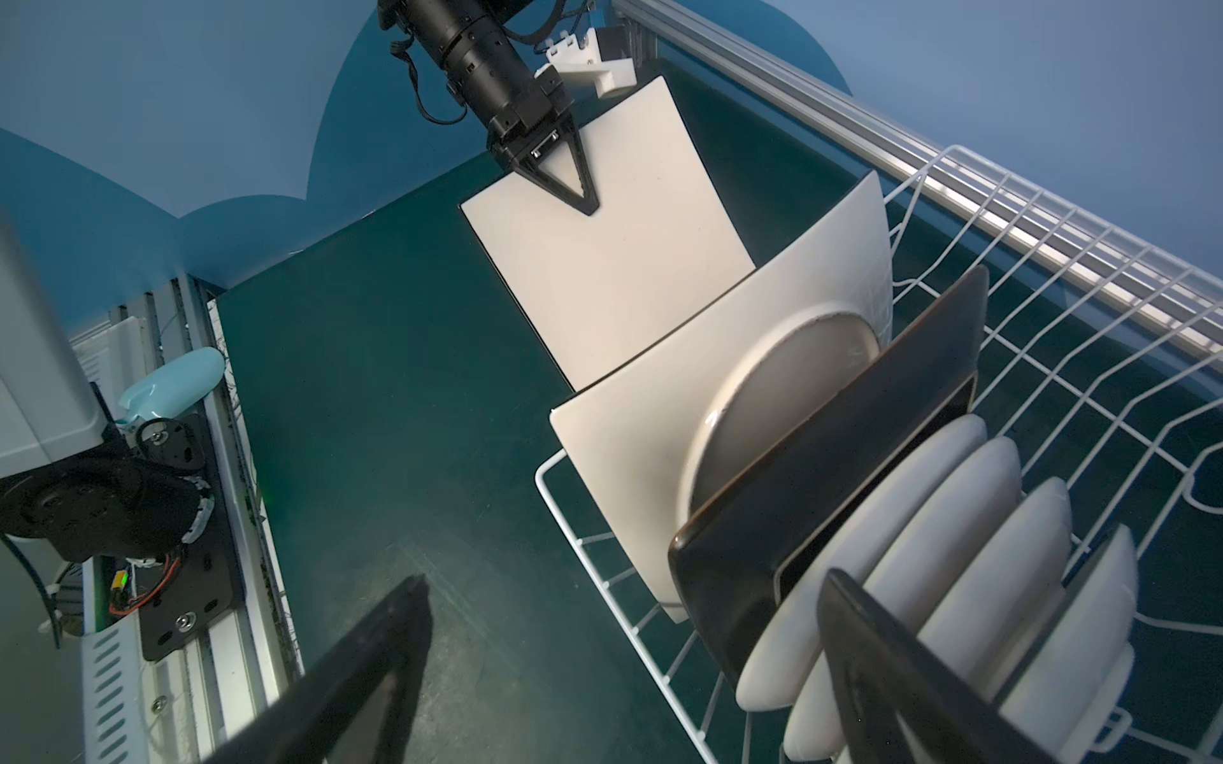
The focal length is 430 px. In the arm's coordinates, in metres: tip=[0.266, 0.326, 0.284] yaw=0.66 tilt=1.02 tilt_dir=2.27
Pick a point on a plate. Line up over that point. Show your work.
Plate: at (787, 648)
Where the gripper would land: (630, 616)
Offset right in the image ≈ 0.069 m
Offset up in the image ≈ -0.013 m
Image right, in the arm's axes = (cos(yaw), sin(yaw)) = (cos(0.66), sin(0.66)) = (0.790, 0.613)
Image up, in the arm's axes = (-sin(yaw), cos(yaw)) = (-0.613, 0.790)
Move = offset right × image right + offset up × image up = 0.069 × (0.790, 0.613) + (-0.013) × (-0.613, 0.790) = (0.062, 0.032) m
New position = tip + move = (0.266, 0.326) + (0.062, 0.032) = (0.328, 0.358) m
Length of the move = √(0.062² + 0.032²) = 0.070 m
Already lined up (within 0.02 m)? 0.070 ≥ 0.02, so no
